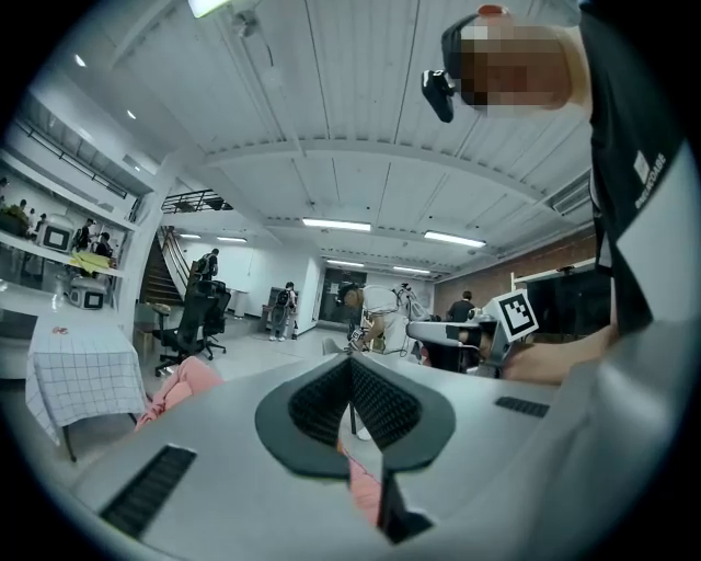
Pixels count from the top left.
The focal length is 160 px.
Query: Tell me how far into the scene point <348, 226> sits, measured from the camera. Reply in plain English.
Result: Somewhere near 8.7 feet.
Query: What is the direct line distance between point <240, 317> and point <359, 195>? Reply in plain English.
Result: The distance is about 13.8 feet.
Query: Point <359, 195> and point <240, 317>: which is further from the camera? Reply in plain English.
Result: Point <240, 317> lies farther out.
